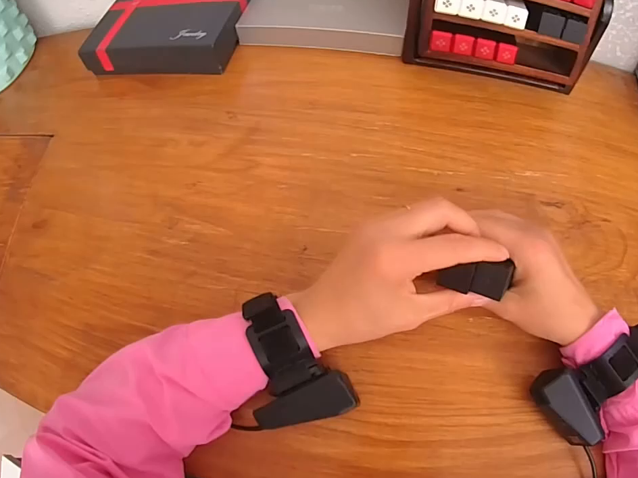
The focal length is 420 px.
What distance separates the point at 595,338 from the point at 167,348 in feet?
0.977

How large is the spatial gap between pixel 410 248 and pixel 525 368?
0.153m

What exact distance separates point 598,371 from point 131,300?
379mm

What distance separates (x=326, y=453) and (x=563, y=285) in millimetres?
212

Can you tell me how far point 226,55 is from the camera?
41.7 centimetres

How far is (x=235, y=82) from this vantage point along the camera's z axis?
1.376 ft

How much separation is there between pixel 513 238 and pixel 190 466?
0.297 meters

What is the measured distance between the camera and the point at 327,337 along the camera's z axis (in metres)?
0.271

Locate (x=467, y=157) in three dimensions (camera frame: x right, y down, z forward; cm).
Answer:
(13.5, -7.5, 36.1)

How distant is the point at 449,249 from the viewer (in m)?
0.241

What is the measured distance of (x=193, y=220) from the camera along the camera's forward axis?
35.9 centimetres

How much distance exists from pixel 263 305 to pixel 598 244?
294 millimetres

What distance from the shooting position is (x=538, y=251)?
10.05 inches

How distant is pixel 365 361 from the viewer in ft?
0.999

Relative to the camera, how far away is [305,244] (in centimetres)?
34.3

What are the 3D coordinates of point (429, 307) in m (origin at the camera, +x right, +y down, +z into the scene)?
(0.071, 0.045, 0.263)

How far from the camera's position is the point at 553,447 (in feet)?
0.849

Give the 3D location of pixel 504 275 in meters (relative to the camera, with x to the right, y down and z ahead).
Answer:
(0.124, 0.026, 0.261)
